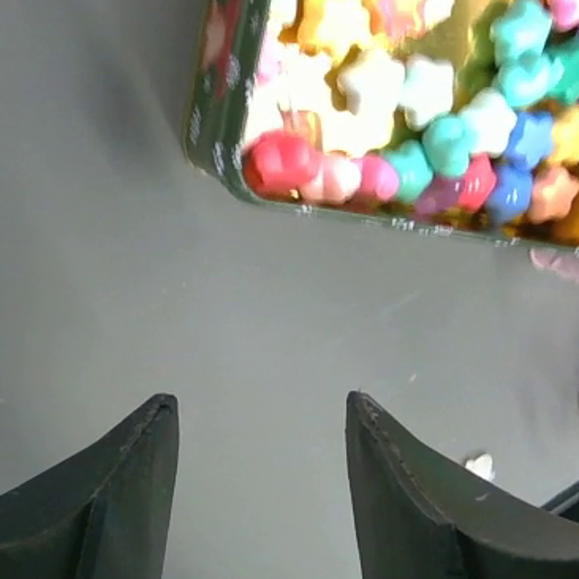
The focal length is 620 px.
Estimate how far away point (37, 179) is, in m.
0.20
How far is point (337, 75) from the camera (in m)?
0.21
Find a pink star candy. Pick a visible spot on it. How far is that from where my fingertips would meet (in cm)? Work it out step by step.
Where the fingertips would meet: at (260, 408), depth ≈ 14.9 cm
Pink star candy: at (556, 189), depth ≈ 25.2 cm
Forward = object depth - fingertip depth = 25.2 - 14.9 = 10.3 cm
Right of the fingertips ≈ 12.2 cm
Down from the fingertips ≈ -7.6 cm
Distance = √(forward² + right² + down²) = √(10.3² + 12.2² + (-7.6)²) = 17.7 cm
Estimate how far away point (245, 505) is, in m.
0.28
